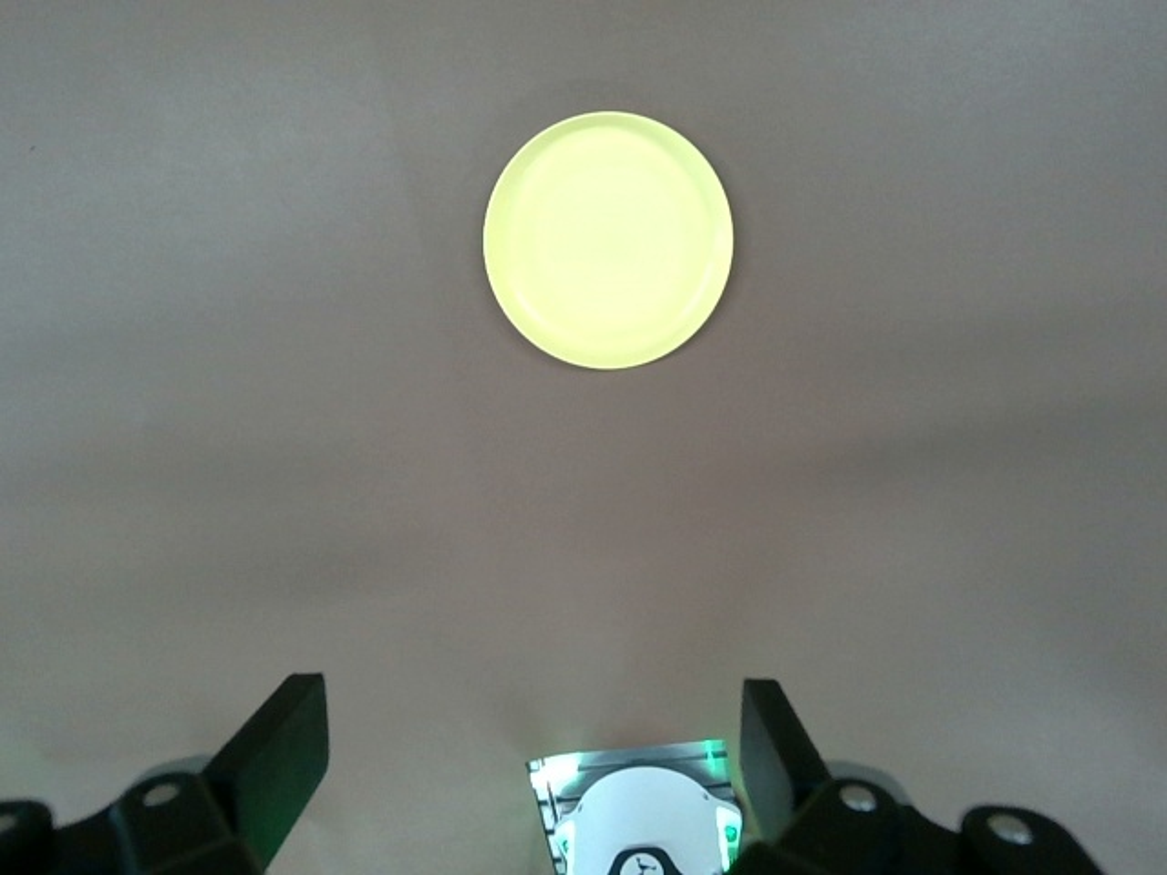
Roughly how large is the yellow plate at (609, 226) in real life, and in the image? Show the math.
Real span: about 18.6 cm
Opposite edges: (608, 112), (608, 367)
Span in pixels = 367 - 112 = 255 px
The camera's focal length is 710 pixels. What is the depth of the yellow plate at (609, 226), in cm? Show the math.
Depth = focal length * real span / span in pixels = 710 * 18.6 / 255 = 51.8 cm
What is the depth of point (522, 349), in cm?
56.6
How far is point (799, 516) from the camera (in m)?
0.602
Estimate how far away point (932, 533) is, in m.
0.601
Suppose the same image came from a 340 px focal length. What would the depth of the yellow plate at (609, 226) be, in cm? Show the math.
Depth = focal length * real span / span in pixels = 340 * 18.6 / 255 = 24.8 cm
